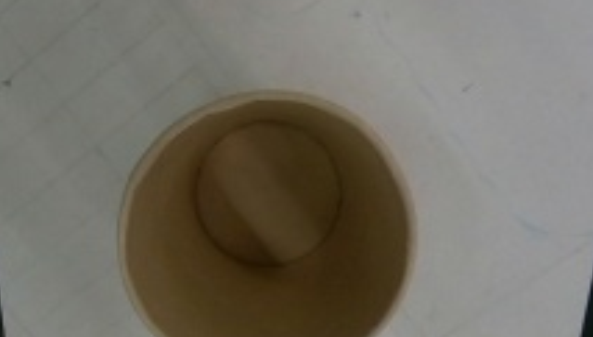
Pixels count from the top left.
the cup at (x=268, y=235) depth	0.22 meters
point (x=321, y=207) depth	0.22 meters
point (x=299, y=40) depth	0.22 meters
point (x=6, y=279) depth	0.22 meters
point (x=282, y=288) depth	0.21 meters
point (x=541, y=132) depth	0.23 meters
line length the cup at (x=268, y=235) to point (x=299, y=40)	0.07 meters
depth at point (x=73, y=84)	0.22 meters
